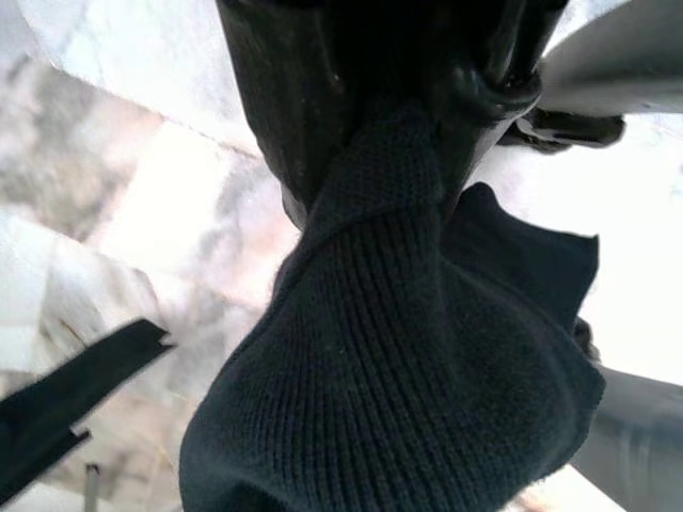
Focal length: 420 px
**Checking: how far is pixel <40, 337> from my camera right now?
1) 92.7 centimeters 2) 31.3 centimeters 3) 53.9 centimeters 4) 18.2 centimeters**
1

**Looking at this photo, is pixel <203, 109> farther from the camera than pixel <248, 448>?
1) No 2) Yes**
2

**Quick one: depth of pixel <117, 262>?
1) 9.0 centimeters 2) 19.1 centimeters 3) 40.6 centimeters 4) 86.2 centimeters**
4

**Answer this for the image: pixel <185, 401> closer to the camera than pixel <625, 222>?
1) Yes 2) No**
2

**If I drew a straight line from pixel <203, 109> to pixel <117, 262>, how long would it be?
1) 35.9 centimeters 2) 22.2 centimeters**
1

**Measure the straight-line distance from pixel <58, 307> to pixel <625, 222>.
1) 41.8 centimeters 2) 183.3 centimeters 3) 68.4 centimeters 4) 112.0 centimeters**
4

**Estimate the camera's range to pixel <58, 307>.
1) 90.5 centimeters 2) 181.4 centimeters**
1

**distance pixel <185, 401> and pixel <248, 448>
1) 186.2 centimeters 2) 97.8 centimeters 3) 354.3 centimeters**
2

